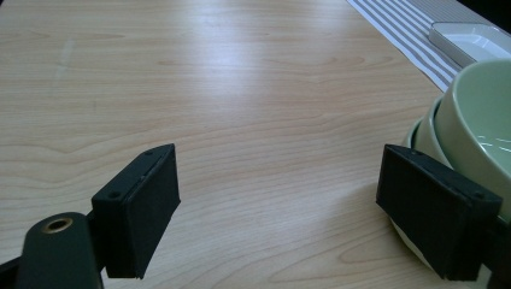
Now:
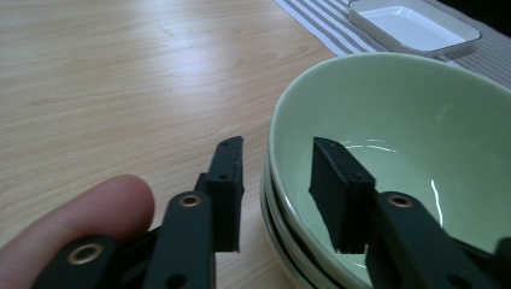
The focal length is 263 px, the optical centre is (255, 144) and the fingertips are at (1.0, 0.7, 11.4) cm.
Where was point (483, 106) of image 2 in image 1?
out of view
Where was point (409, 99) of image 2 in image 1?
out of view
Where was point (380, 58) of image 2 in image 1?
out of view
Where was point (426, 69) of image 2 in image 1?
out of view
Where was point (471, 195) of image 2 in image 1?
out of view
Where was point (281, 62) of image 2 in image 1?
[369, 66]
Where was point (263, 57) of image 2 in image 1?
[353, 59]
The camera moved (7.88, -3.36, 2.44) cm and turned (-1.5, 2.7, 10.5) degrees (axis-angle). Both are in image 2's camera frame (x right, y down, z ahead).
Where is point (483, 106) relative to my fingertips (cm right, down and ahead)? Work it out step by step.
Same point in image 1: out of view, so can't triangulate
Depth: about 12.0 cm
Right of the camera: about 10.6 cm
Down from the camera: about -1.8 cm
Offset = (right, down, depth) - fingertips = (10.6, -1.8, 12.0) - (1.0, 0.7, 11.4) = (9.6, -2.5, 0.6) cm
Between the fingers? no
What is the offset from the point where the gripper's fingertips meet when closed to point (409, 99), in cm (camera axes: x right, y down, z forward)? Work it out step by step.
Same point in image 1: out of view, so can't triangulate
Depth: about 13.9 cm
Right of the camera = (x - centre x) * depth / focal length = (409 - 255) * 13.9 / 263 = 8.1 cm
Down from the camera = (y - centre y) * depth / focal length = (99 - 144) * 13.9 / 263 = -2.4 cm
Offset = (right, down, depth) - fingertips = (8.1, -2.4, 13.9) - (1.0, 0.7, 11.4) = (7.1, -3.1, 2.5) cm
Between the fingers? no
